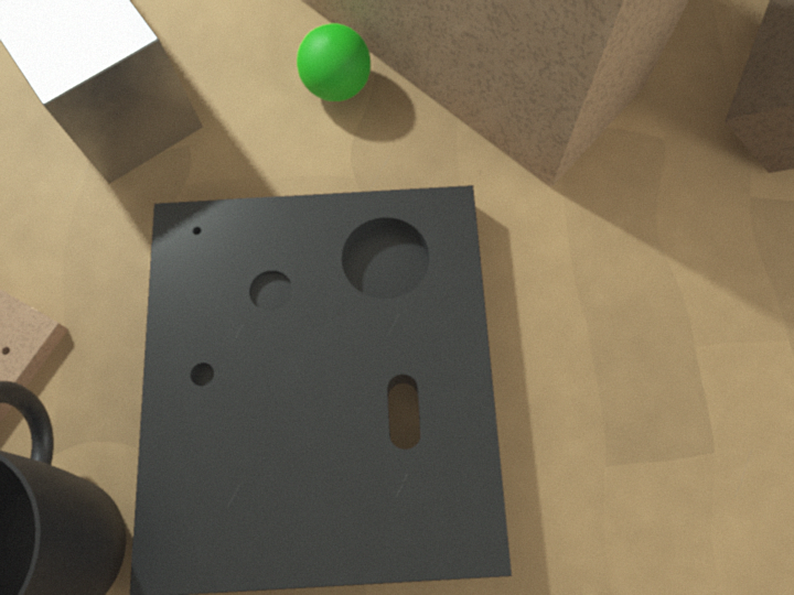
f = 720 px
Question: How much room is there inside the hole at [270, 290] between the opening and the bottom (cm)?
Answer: Roughly 0.5 cm.

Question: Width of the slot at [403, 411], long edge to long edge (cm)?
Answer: Roughly 1.5 cm.

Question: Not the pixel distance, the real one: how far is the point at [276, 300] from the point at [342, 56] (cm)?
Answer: Roughly 13.9 cm.

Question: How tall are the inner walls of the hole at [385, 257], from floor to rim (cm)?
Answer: Roughly 1.2 cm.

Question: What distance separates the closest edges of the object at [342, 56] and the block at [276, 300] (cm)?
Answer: Roughly 6.2 cm.

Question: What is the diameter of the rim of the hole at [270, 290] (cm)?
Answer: Roughly 2.2 cm.

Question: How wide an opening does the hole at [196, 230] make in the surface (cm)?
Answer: Roughly 0.5 cm.

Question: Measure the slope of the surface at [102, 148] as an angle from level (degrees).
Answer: Roughly 90°.

